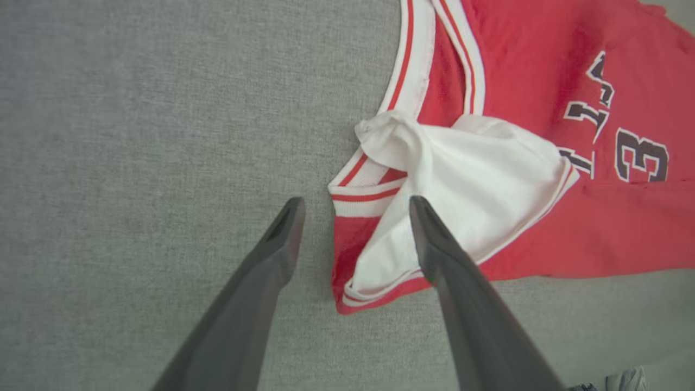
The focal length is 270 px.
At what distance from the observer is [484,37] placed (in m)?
0.169

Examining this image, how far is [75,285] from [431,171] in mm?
179

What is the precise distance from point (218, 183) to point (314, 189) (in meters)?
0.049

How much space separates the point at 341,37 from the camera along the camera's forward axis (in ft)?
0.491

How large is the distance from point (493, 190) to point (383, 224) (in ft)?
0.209

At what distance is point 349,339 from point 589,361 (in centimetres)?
21.9

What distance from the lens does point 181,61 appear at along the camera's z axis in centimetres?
13.0

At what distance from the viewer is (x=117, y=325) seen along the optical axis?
122 millimetres

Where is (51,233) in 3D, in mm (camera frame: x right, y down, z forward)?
(-137, 22, 115)

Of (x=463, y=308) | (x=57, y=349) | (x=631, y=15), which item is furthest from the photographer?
(x=631, y=15)

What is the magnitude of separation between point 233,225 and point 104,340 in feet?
0.270

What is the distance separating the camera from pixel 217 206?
13.3cm

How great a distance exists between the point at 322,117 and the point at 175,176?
0.263 feet

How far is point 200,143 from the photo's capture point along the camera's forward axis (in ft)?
0.430

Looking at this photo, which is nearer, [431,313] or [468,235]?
[468,235]

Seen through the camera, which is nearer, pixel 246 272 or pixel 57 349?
pixel 246 272

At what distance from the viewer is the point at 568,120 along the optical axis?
172 mm

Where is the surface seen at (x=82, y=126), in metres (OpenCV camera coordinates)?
(-0.124, -0.028, 0.120)

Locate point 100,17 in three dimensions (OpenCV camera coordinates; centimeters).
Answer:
(-12.1, -8.3, 12.3)

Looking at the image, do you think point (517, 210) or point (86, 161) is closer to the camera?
point (86, 161)

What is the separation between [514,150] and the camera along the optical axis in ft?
0.470

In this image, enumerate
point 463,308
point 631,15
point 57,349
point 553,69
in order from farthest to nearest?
point 631,15
point 553,69
point 57,349
point 463,308

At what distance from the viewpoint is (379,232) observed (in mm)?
131
